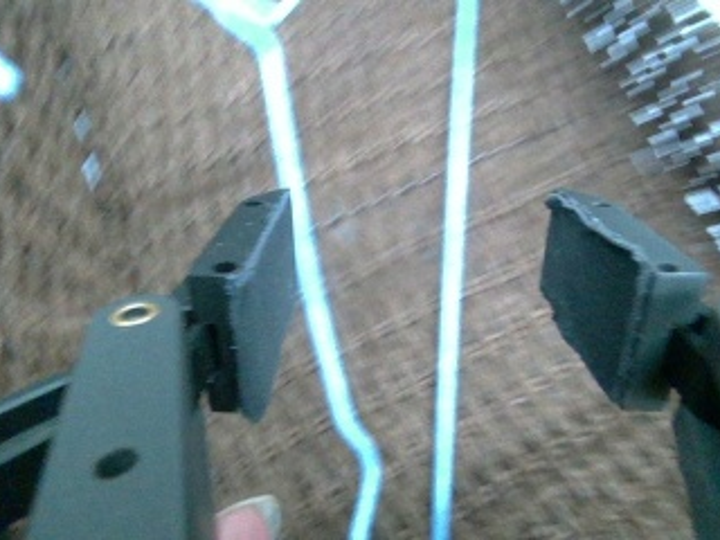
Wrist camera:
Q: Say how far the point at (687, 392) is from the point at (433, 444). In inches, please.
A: 5.1 inches.
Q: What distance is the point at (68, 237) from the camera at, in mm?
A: 161 millimetres.
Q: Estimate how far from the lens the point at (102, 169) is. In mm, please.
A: 217 millimetres.
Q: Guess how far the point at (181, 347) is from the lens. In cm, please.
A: 6.8 centimetres.
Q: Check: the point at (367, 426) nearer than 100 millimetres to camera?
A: No.
